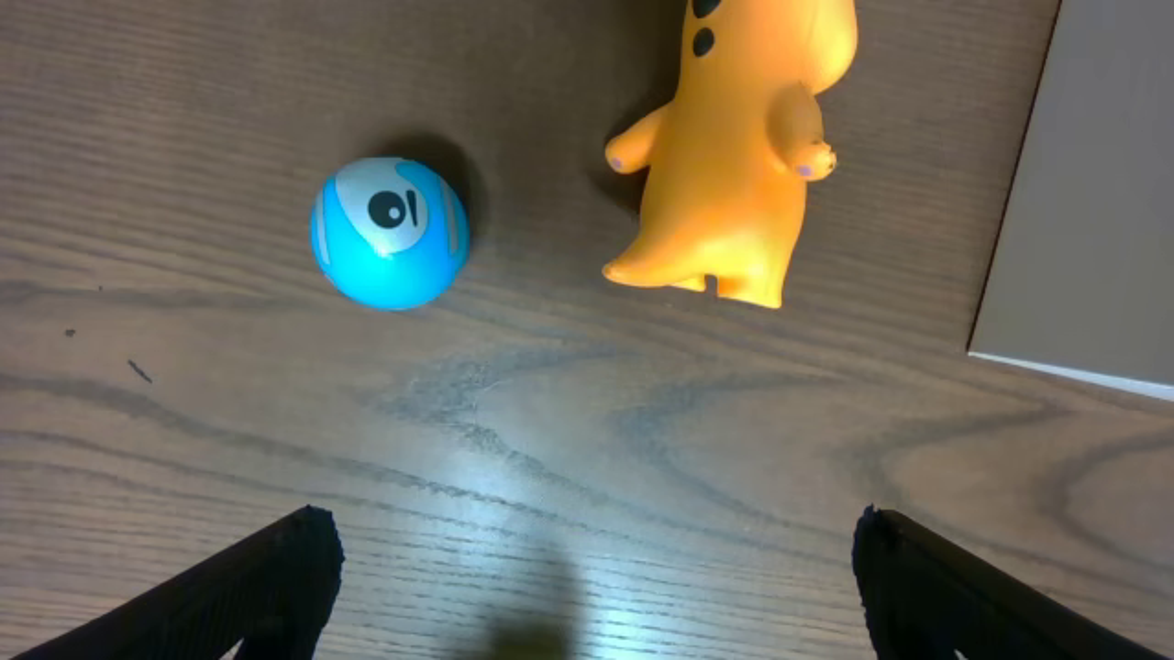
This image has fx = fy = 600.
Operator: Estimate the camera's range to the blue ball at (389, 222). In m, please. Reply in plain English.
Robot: Along the camera's viewing axis, the blue ball at (389, 222) is 0.207 m out.
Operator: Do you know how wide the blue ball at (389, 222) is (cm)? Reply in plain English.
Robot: To fit around the blue ball at (389, 222), the fingers should spread 5.6 cm.
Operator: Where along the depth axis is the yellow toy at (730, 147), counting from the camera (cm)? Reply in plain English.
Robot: Looking through the camera, the yellow toy at (730, 147) is about 20.9 cm away.
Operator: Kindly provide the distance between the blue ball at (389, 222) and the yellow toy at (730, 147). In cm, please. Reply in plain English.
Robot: The Euclidean distance from the blue ball at (389, 222) to the yellow toy at (730, 147) measures 12.2 cm.
